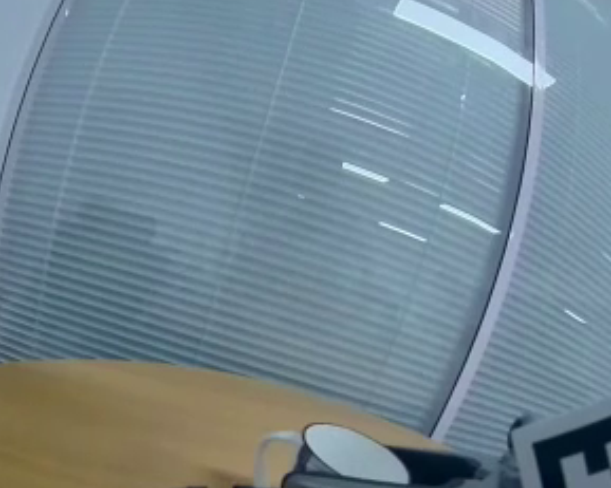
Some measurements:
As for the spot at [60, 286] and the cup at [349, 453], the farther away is the spot at [60, 286].
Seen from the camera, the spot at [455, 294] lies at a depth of 0.659 meters.
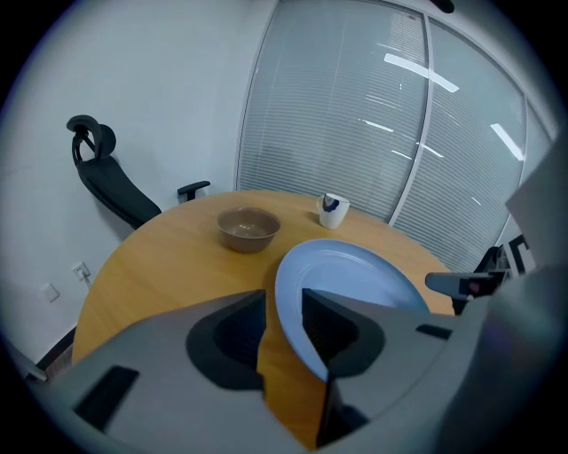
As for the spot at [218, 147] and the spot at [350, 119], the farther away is the spot at [218, 147].
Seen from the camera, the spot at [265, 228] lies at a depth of 0.271 meters.
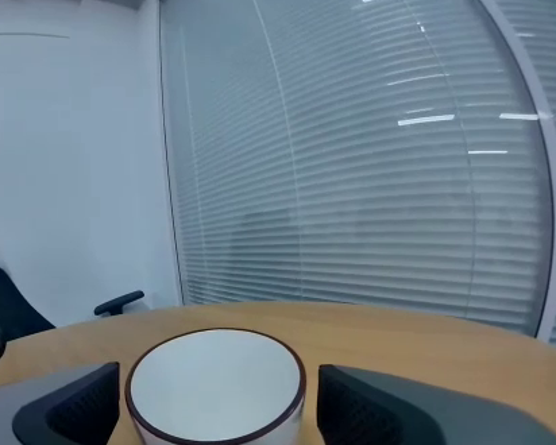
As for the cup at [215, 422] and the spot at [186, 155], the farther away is the spot at [186, 155].
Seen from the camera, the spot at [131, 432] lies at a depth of 0.079 meters.
